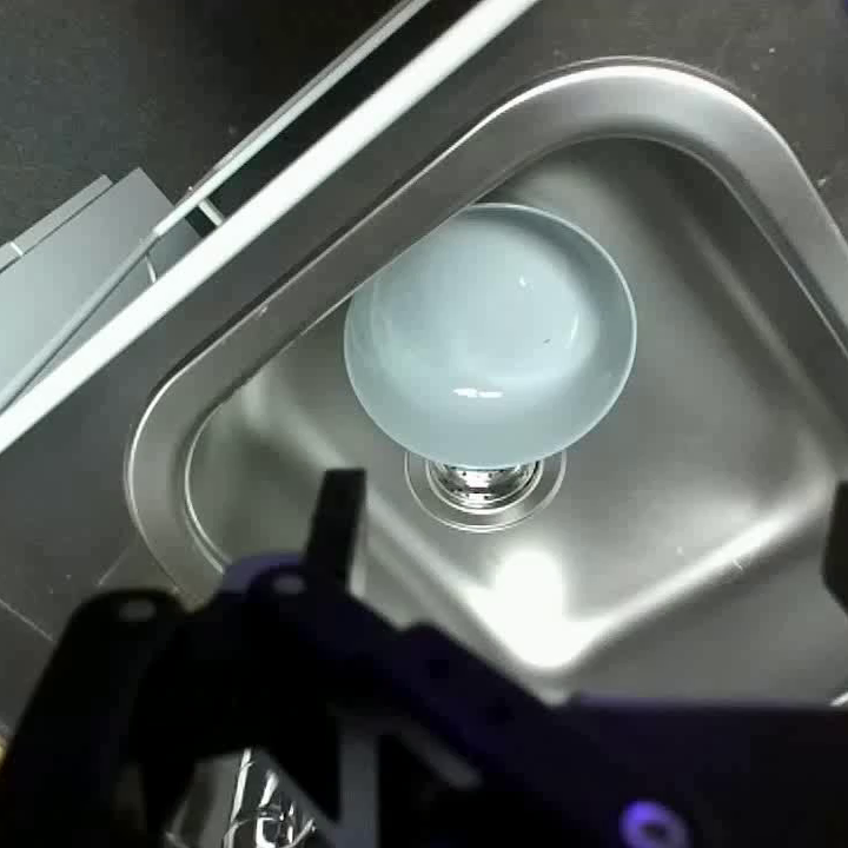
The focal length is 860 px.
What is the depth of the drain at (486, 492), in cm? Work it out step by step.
Actual size ≈ 10.7 cm
Edges: (414, 493), (554, 492)
Size in pixels = √((554 − 414)² + (493 − 492)²) = 140 px
Depth = focal length × actual size ÷ size in pixels = 860 × 10.7 ÷ 140 = 65.7 cm
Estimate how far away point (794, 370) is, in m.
0.601
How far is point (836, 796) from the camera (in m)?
0.083
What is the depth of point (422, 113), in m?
0.387
